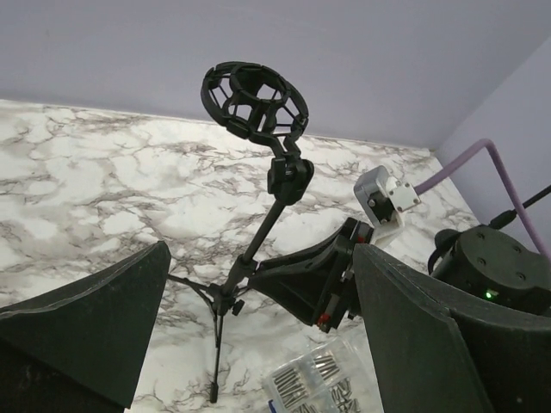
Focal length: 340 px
Of the pair the parts bag at (314, 382) and the point at (399, 49), the one farther out is the point at (399, 49).
Of the pair the point at (111, 386) and the point at (211, 385), the one farther out is the point at (211, 385).
Of the pair the point at (470, 309) and the point at (507, 41), the one farther out is the point at (507, 41).
The point at (238, 336) has a depth from the camera of 46.9 cm.
